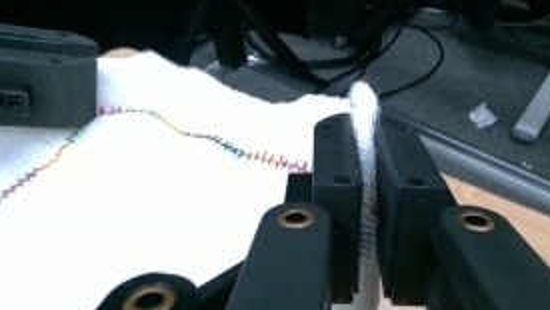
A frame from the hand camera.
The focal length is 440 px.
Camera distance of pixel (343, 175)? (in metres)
Pixel (343, 175) sits about 0.08 metres away.
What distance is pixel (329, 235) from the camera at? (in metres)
It's 0.07 metres away.
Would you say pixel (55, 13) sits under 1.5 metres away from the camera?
yep
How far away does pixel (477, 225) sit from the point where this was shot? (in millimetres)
Pixel (477, 225) sits about 67 millimetres away.
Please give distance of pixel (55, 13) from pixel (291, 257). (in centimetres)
I'd say 128 centimetres.
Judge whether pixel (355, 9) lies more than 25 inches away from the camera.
yep
